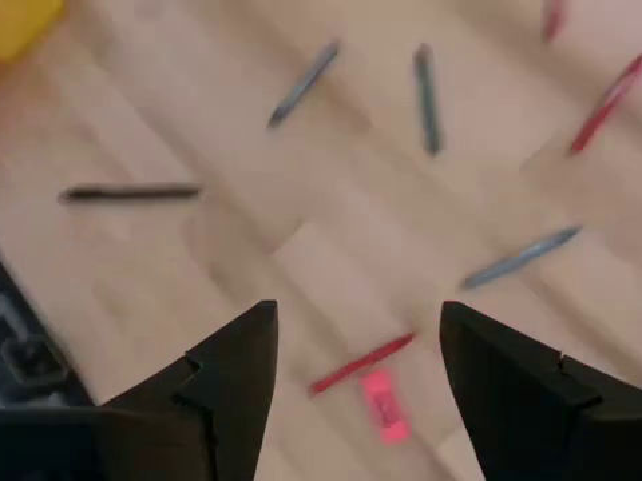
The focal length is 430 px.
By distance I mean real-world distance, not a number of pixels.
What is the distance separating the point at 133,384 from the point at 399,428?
225mm

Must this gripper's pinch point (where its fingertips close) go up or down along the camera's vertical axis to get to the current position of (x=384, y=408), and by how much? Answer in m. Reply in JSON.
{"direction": "down", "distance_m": 0.103}

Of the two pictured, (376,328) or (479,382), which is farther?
(376,328)

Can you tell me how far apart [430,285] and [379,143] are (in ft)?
0.391

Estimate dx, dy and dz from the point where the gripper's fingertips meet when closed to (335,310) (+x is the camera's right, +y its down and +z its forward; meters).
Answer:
(0.000, 0.035, 0.228)

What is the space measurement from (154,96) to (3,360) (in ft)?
0.839

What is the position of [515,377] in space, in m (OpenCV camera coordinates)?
(0.033, 0.023, 0.072)

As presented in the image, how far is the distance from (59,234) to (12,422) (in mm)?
434

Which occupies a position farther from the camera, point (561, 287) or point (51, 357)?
point (51, 357)

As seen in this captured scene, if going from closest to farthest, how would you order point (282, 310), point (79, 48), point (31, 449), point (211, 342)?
1. point (31, 449)
2. point (211, 342)
3. point (282, 310)
4. point (79, 48)

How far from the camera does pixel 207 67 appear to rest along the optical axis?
396 millimetres

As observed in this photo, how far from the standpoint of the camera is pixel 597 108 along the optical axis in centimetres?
31.2

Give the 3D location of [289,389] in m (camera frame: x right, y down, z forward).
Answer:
(-0.024, 0.116, 0.336)

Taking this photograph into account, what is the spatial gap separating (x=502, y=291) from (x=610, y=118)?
149 mm

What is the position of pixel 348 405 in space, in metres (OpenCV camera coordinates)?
(0.021, 0.124, 0.324)

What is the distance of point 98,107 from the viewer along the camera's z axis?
0.418 metres

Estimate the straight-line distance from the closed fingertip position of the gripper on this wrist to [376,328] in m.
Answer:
0.226

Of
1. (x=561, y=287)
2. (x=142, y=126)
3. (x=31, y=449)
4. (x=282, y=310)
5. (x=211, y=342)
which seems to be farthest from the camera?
(x=142, y=126)

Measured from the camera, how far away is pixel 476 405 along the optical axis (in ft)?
0.284

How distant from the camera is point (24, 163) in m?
0.430

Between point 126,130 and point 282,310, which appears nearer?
point 282,310

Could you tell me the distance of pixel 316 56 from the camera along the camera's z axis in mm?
372

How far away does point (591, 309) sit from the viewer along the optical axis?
0.296m

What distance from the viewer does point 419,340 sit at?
319 millimetres

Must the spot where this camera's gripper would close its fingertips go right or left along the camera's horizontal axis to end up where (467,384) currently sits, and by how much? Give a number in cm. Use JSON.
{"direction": "right", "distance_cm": 2.0}

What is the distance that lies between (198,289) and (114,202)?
0.120m

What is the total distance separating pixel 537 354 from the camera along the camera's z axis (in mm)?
75
